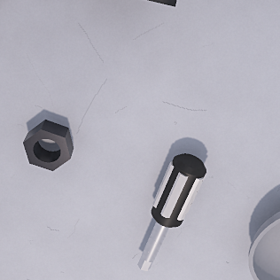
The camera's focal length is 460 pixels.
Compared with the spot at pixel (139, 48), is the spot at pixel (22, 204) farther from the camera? Yep
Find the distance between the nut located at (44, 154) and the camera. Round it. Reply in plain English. 11 inches.
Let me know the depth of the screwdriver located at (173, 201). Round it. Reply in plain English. Roughly 11 inches.
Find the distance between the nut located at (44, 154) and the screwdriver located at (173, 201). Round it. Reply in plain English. Looks like 3 inches.
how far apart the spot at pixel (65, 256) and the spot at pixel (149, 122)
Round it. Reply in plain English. They're about 5 inches apart.
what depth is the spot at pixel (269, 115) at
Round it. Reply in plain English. Around 11 inches.
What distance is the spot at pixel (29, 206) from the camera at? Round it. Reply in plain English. I'd estimate 13 inches.
